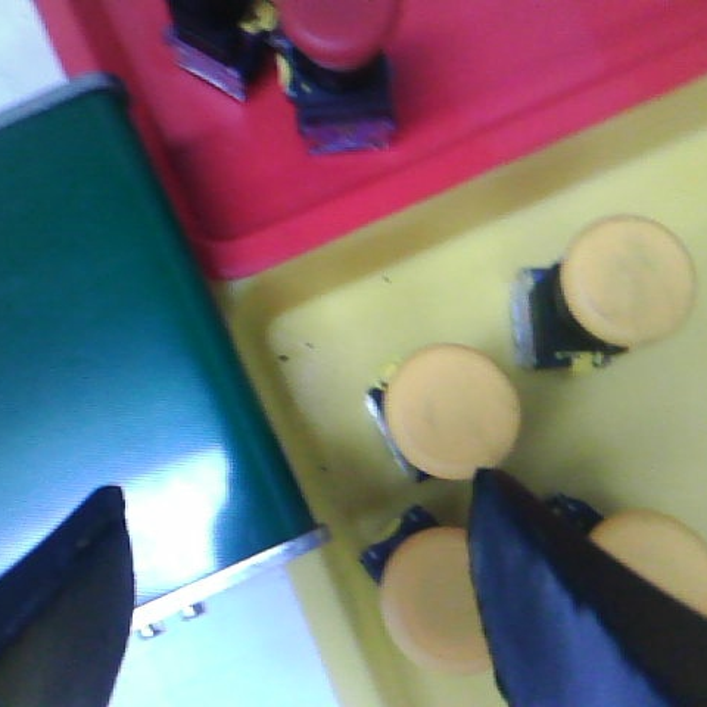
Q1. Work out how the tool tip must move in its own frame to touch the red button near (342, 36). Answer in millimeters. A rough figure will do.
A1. Move 11 mm right, 79 mm up and 146 mm forward.

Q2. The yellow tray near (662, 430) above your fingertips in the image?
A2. Yes.

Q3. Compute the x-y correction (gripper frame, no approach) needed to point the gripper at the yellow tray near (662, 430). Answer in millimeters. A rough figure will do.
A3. The sideways and vertical offset from the gripper's axis to the yellow tray near (662, 430) is 136 mm right and 61 mm down.

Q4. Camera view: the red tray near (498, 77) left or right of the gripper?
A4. Right, as far as I can tell.

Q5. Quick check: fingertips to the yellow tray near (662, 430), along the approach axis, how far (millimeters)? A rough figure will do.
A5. 152 mm.

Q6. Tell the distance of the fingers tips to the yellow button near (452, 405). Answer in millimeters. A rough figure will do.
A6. That's about 100 mm.

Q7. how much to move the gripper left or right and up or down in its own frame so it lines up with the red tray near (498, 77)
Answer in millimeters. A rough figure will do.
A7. The alignment correction needed for the red tray near (498, 77) in the gripper's own frame is 80 mm right and 65 mm up.

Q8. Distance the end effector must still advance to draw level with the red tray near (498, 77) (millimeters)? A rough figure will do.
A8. 221 mm more.

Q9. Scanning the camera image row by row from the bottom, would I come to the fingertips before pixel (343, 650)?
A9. No.

